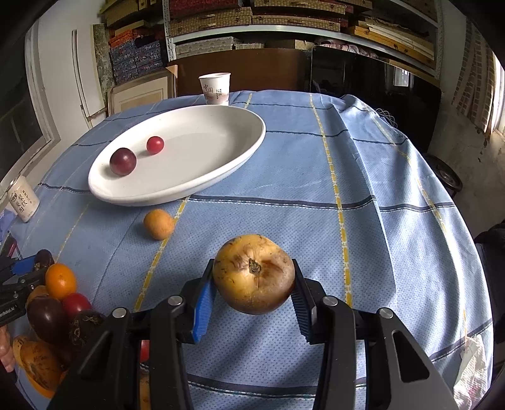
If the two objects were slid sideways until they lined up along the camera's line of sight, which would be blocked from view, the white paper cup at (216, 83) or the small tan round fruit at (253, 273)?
The white paper cup
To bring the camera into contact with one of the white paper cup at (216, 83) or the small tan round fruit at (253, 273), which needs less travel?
The small tan round fruit
